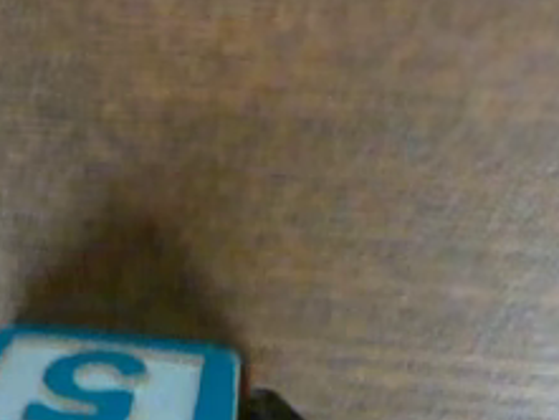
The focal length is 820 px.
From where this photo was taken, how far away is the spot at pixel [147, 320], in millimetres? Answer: 105 millimetres
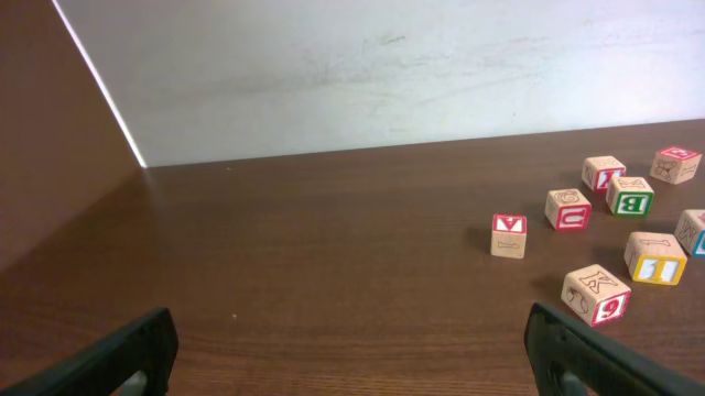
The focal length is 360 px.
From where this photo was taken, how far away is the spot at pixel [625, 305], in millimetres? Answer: 265 millimetres
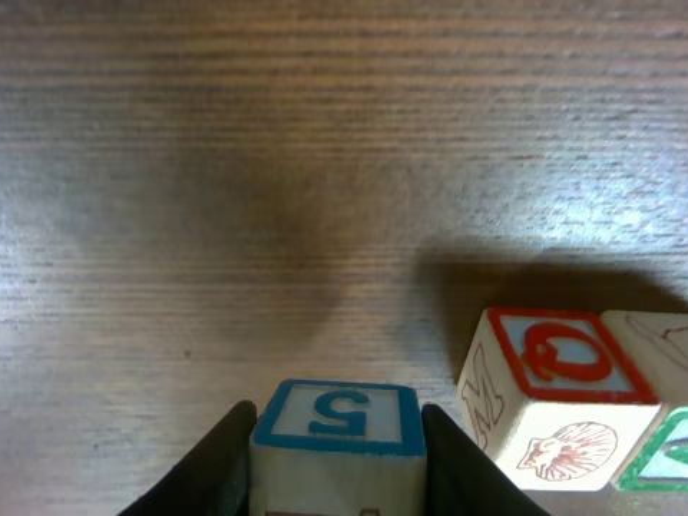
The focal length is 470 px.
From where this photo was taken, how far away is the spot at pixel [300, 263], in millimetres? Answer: 108 millimetres
